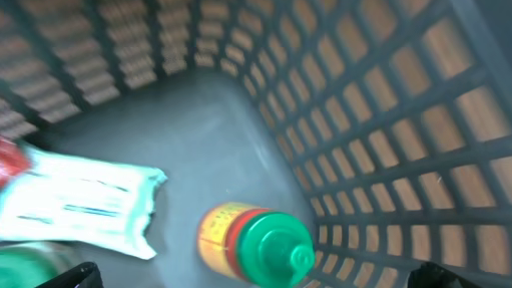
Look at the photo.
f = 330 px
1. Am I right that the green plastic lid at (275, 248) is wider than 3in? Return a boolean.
False
